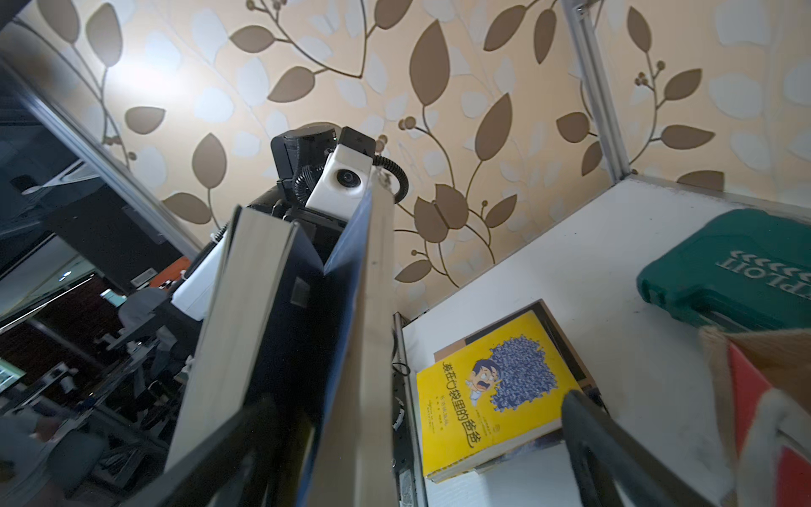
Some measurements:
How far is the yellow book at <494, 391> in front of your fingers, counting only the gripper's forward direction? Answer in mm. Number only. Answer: 203
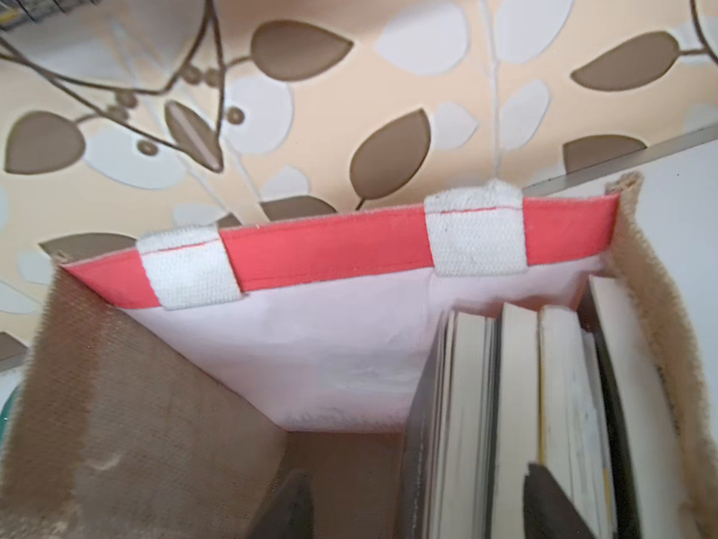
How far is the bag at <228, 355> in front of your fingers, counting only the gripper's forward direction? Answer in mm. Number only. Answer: 133
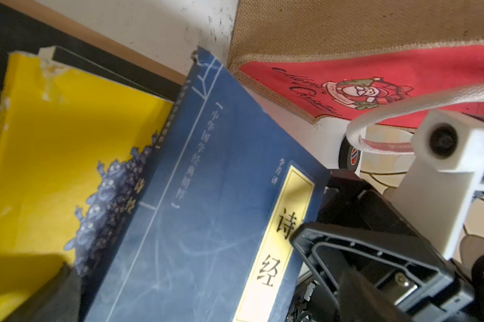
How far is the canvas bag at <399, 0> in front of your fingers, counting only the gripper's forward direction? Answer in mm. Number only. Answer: 178
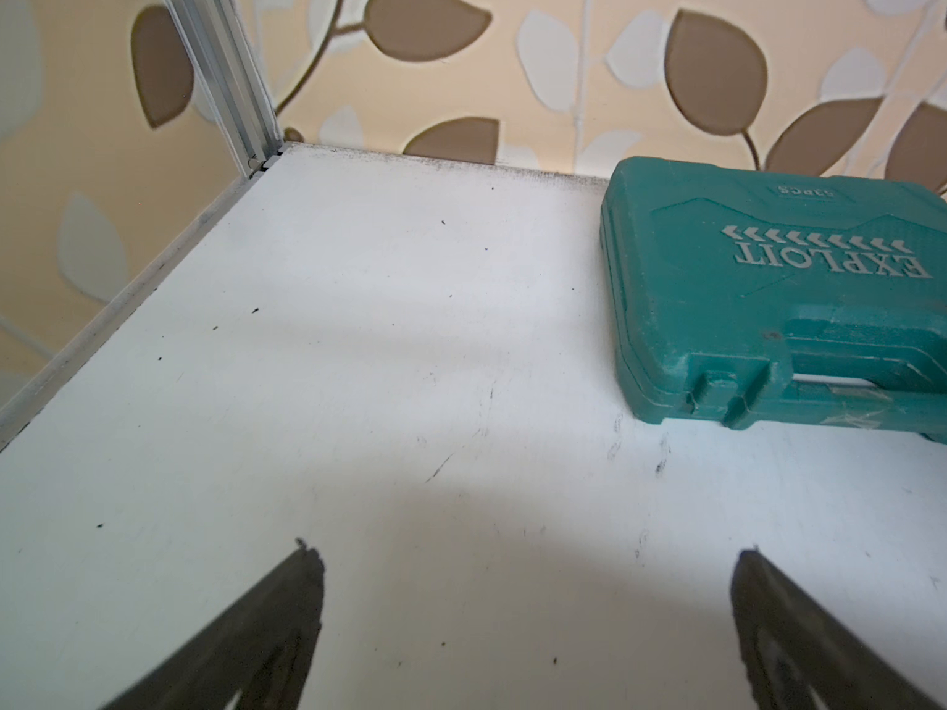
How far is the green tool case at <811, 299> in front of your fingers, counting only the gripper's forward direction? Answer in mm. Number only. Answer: 142
